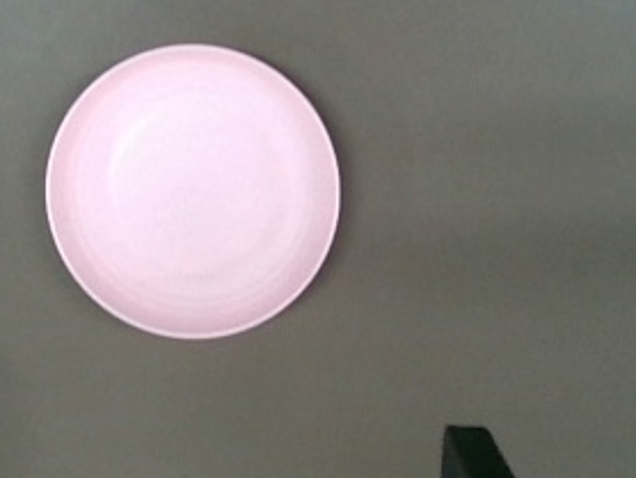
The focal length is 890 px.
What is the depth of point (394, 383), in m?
0.635
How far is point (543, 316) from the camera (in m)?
0.626
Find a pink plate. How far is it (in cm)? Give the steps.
Location: (191, 174)
Endpoints: (46, 190), (337, 190)
Size in the image = 337 - 46 = 291 px
Physical size ~ 20.0 cm
Depth = focal length * physical size / size in the image = 890 * 20.0 / 291 = 61.2 cm
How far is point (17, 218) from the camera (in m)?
0.633
